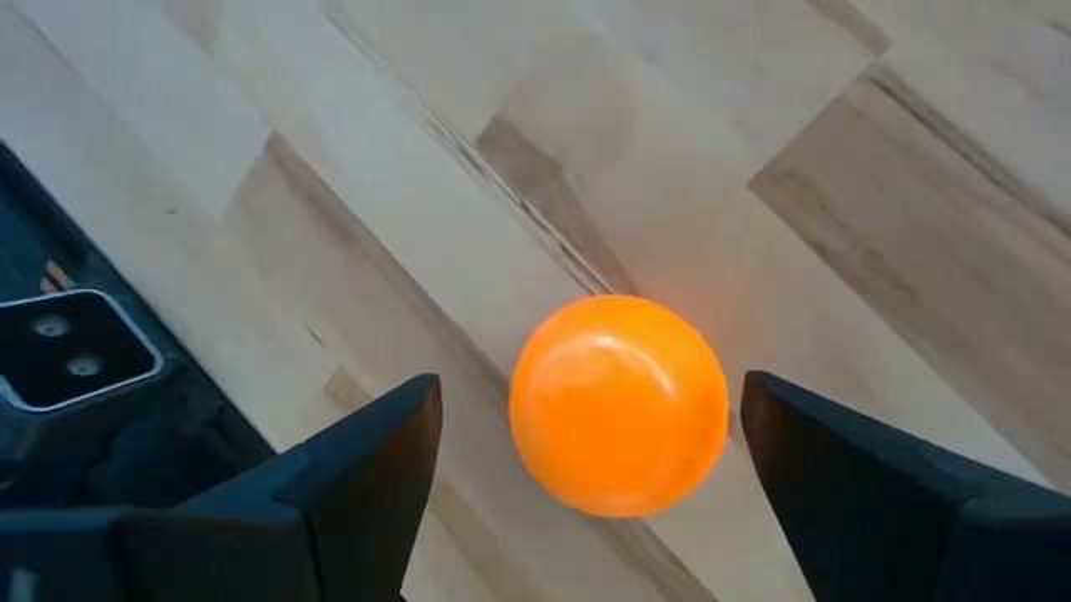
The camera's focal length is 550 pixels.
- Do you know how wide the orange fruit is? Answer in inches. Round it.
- Approximately 2 in
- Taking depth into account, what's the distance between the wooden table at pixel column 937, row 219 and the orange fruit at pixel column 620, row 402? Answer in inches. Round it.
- Approximately 4 in
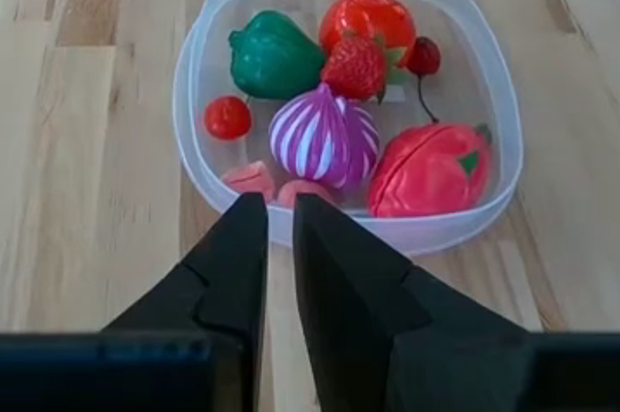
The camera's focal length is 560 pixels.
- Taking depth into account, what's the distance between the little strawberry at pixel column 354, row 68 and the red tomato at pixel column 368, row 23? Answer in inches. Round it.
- Approximately 1 in
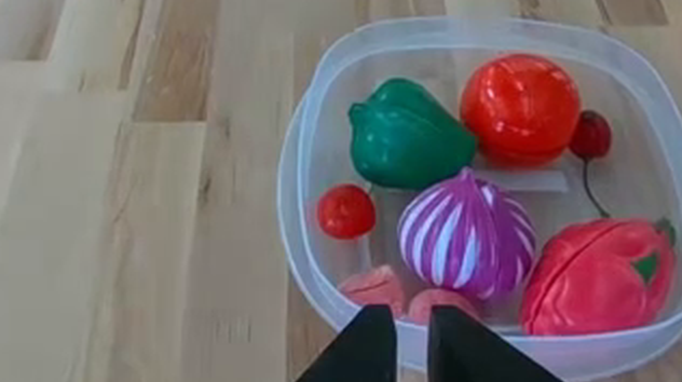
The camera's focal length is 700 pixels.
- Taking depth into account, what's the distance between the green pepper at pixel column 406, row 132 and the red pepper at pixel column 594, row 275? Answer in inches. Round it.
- Approximately 4 in
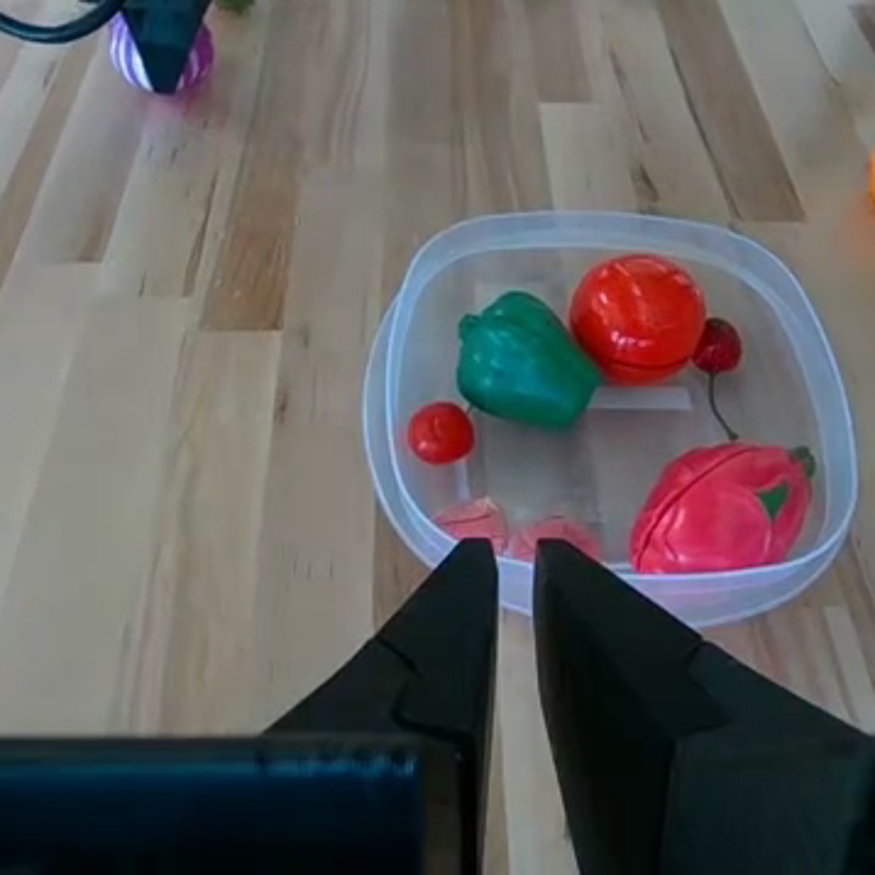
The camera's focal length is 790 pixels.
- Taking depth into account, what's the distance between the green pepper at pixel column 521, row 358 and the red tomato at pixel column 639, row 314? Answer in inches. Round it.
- Approximately 2 in
